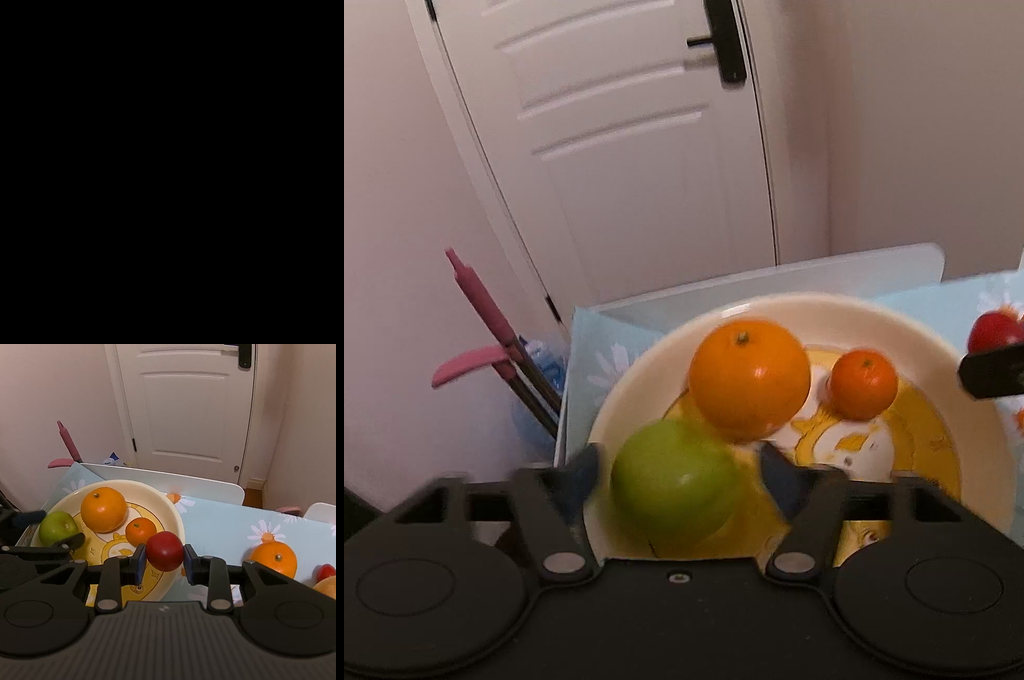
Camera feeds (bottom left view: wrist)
<question>Where along the depth axis is the red apple seen at (164, 550), counting from the camera in centimetres?</question>
<answer>13.1</answer>
<question>how far away is the mandarin seen at (140, 531) from the camera in this shot
(in centimetres)</question>
<answer>21.7</answer>
<question>Less than 10 cm from the camera: is that where the desk seen at (225, 522) is? Reply YES or NO.</question>
<answer>NO</answer>
<question>What is the distance between the camera and the spot at (200, 575) in centimetres?</question>
<answer>9.9</answer>
<question>Estimate the extra distance from the camera to the spot at (140, 529) compared with the spot at (267, 565). (in centimetres)</question>
<answer>4.7</answer>
<question>What's the depth of the spot at (213, 440) in this frame in centimetres?</question>
<answer>112.5</answer>
